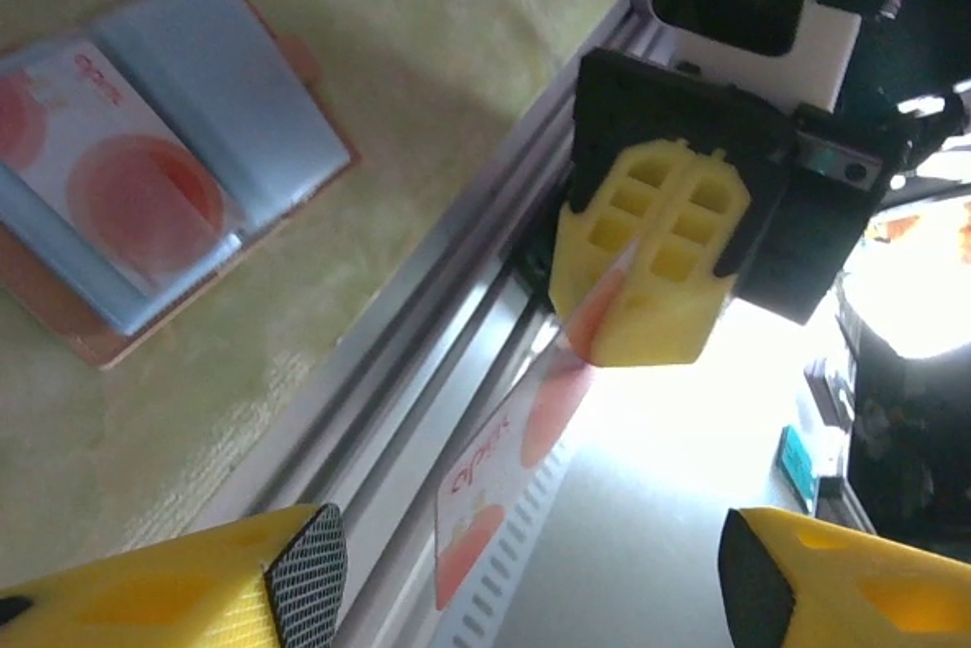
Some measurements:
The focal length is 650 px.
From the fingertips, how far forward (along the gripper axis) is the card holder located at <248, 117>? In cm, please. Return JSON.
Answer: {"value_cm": 20.6}
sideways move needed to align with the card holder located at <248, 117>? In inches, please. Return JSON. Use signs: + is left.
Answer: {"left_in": 4.9}
